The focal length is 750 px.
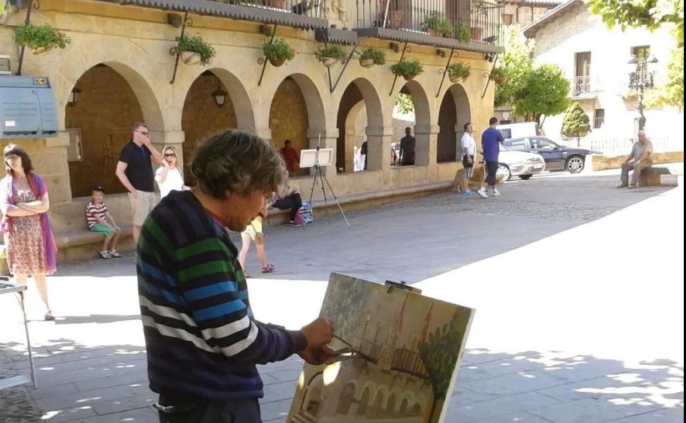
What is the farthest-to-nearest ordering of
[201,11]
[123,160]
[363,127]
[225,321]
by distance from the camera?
[363,127], [201,11], [123,160], [225,321]

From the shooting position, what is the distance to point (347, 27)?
52.0 ft

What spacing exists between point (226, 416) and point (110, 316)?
17.2ft

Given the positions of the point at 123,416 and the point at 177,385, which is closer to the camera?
the point at 177,385

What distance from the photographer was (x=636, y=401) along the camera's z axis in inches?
179

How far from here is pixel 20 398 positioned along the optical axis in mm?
4910

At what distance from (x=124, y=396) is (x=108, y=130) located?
11.3 m

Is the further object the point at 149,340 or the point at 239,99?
the point at 239,99

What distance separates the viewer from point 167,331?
6.97 feet

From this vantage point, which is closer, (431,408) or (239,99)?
(431,408)

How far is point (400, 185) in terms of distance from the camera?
58.3 ft

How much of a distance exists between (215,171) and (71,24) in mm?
9128

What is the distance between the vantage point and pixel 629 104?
40.6m

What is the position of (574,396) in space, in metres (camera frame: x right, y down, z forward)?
(1.43, 1.15, 4.64)

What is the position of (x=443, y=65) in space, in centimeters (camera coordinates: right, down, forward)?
(252, -366, 1877)

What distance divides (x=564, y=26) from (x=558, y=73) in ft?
24.2

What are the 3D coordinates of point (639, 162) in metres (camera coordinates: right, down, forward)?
(7.16, -1.18, 18.16)

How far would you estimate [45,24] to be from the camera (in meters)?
9.40

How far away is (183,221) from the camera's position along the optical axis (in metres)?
2.08

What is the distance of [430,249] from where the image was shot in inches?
413

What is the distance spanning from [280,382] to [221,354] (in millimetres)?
3038

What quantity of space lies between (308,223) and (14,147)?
7458 millimetres

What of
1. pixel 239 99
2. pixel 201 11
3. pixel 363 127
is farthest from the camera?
pixel 363 127
